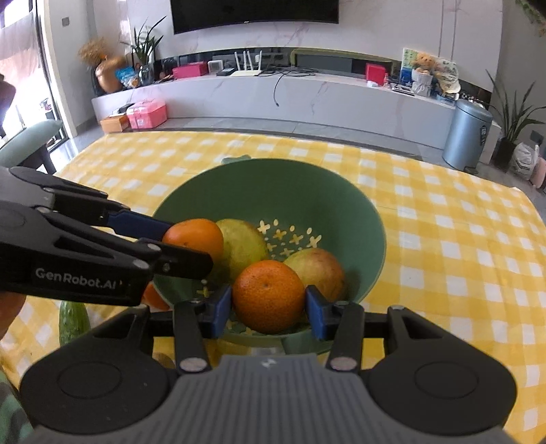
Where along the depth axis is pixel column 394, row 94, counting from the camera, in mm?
roughly 1231mm
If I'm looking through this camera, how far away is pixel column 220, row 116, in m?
roughly 1.689m
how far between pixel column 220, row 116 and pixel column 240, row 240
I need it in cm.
roughly 171.2cm
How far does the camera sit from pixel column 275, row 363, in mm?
roughly 57mm
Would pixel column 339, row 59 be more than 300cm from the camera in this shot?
no
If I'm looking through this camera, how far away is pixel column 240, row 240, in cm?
roughly 22.3cm
